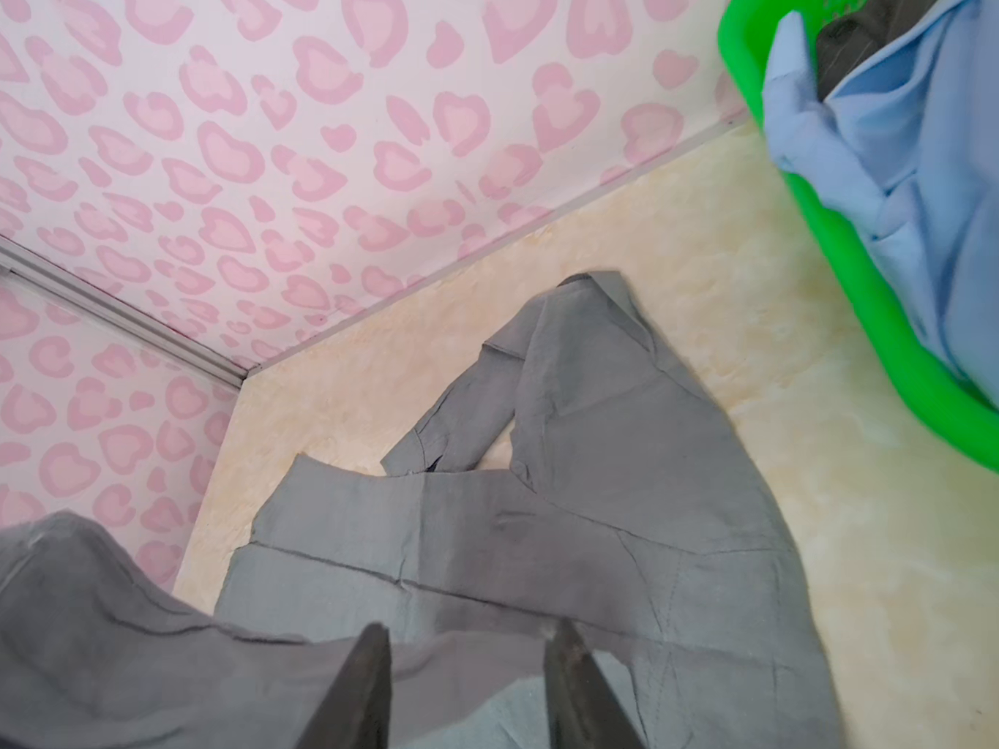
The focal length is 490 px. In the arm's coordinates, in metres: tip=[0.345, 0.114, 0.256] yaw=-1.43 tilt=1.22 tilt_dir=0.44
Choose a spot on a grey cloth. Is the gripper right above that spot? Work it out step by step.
Grey cloth: pixel (858, 33)
Going straight down, the gripper lands at: (765, 719)
Offset right in the picture ≈ 0.172 m
Offset up in the picture ≈ 0.292 m
Picture right, in the arm's axes = (cos(yaw), sin(yaw)) = (cos(-1.43), sin(-1.43)) = (0.140, -0.990)
Picture up, in the arm's axes = (-sin(yaw), cos(yaw)) = (0.990, 0.140)
Move = offset right × picture right + offset up × picture up = 0.172 × (0.140, -0.990) + 0.292 × (0.990, 0.140) = (0.313, -0.129) m
New position = tip + move = (0.345, 0.114) + (0.313, -0.129) = (0.658, -0.015) m
Distance to move = √(0.313² + (-0.129)²) = 0.339 m
Lined up (within 0.02 m)? 0.339 ≥ 0.02, so no
